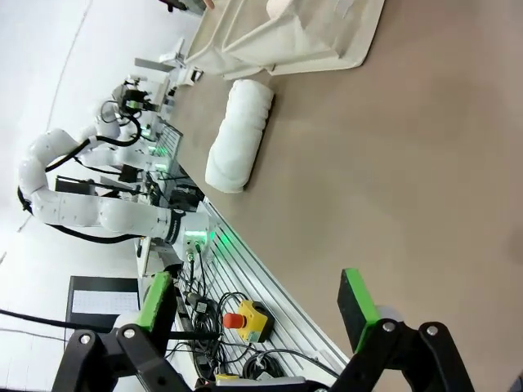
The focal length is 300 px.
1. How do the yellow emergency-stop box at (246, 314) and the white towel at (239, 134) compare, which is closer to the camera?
white towel
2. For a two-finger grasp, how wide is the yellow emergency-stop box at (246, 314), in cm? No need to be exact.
9
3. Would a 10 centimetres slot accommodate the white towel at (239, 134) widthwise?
Yes
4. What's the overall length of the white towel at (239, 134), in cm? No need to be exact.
21
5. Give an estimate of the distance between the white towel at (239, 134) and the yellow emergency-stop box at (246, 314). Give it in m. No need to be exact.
0.40
